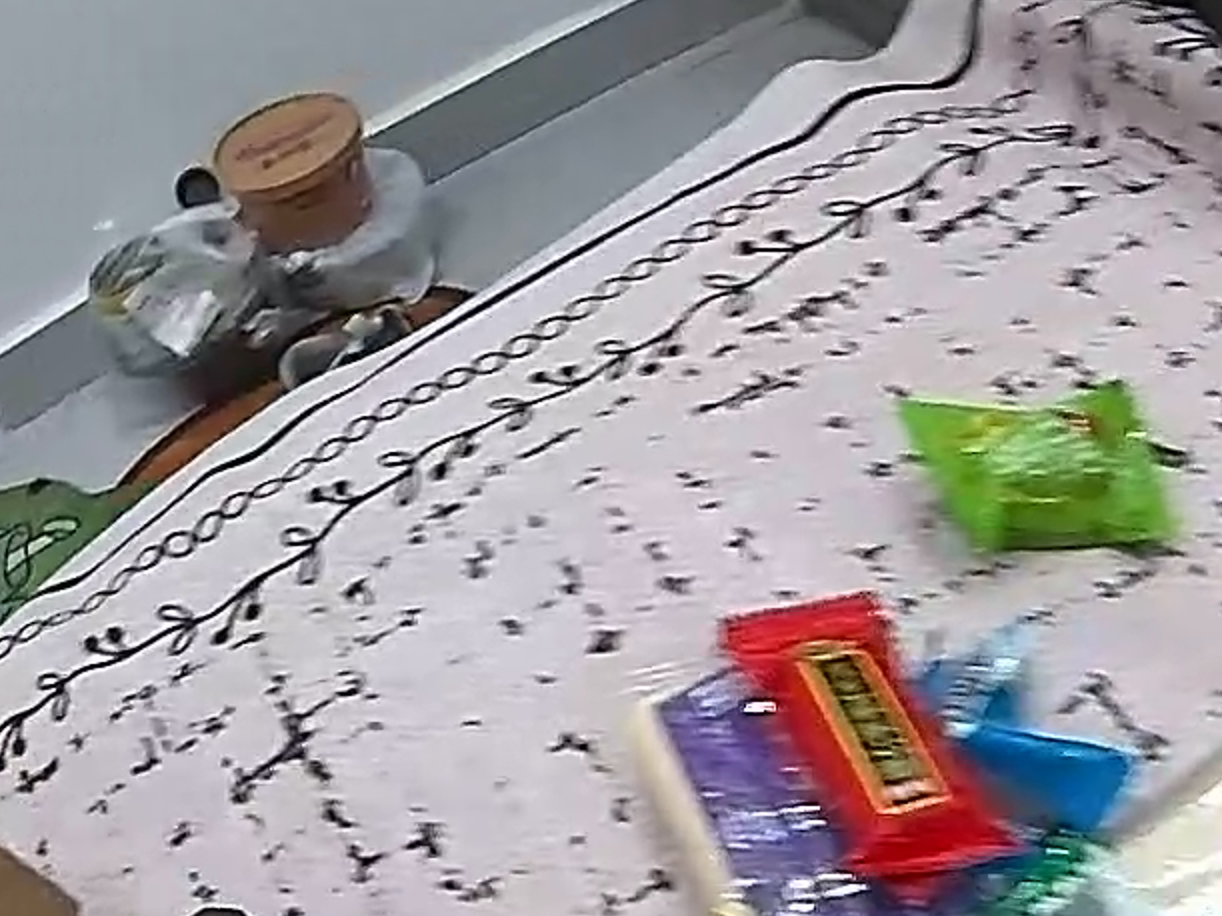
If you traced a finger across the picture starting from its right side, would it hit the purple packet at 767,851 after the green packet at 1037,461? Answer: yes
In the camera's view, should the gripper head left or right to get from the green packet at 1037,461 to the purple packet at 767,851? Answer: left
